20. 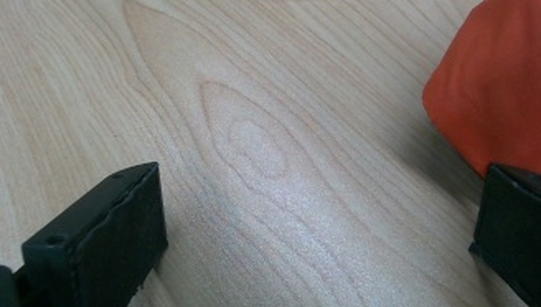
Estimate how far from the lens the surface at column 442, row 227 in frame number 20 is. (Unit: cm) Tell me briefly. Close to 10.1 cm.
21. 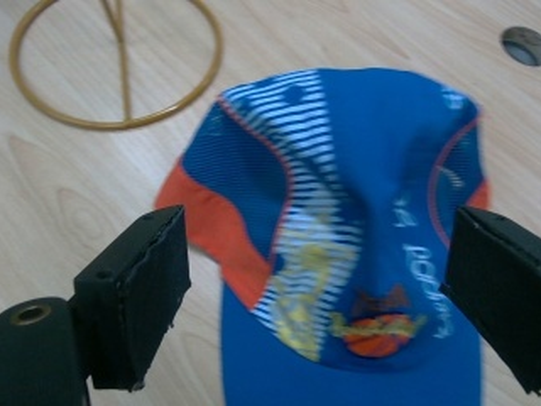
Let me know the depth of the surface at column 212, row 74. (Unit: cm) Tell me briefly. 29.3 cm, roughly.
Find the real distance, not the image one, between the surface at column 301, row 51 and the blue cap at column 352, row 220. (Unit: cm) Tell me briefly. It comes to 20.7 cm.
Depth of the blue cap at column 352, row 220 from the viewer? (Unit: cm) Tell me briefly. I'd estimate 15.5 cm.
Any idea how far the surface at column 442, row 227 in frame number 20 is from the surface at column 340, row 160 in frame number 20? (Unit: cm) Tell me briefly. My estimate is 3.6 cm.
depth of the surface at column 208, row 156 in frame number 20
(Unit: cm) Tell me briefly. Approximately 11.7 cm.
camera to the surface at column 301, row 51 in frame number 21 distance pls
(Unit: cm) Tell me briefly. It's about 31.0 cm away.
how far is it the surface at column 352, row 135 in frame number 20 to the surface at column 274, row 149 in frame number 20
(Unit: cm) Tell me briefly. About 2.6 cm, straight-line.
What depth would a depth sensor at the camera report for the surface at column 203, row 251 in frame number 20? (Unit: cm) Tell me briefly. Its depth is about 10.2 cm.
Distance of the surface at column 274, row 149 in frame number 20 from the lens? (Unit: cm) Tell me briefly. Somewhere near 11.6 cm.
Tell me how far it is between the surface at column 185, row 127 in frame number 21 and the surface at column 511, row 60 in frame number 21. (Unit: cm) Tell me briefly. roughly 29.6 cm
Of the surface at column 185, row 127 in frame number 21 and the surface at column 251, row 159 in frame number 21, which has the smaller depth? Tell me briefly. Looks like the surface at column 251, row 159 in frame number 21.
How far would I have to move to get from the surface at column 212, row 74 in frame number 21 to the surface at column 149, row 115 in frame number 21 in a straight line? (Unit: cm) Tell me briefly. Roughly 6.0 cm.
